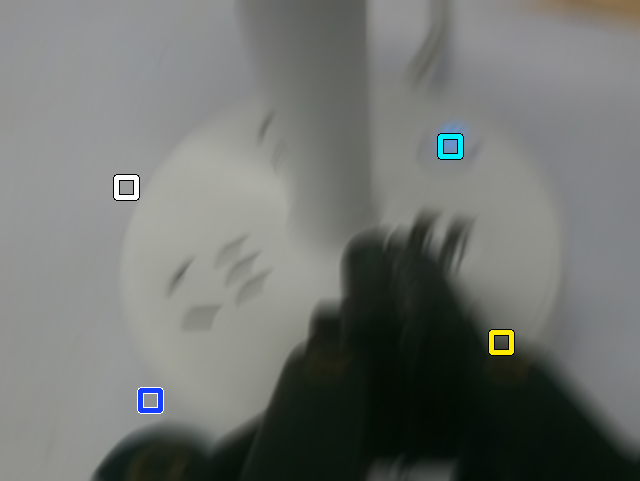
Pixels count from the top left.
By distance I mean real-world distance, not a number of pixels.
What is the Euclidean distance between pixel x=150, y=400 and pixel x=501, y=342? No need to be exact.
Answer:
0.10 m.
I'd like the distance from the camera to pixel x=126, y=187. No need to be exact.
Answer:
0.19 m.
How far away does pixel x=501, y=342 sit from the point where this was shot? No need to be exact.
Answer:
0.12 m.
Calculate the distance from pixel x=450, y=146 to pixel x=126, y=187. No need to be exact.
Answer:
0.12 m.
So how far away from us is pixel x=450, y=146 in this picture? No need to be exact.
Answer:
0.15 m.
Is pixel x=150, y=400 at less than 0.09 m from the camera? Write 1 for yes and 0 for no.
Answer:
0
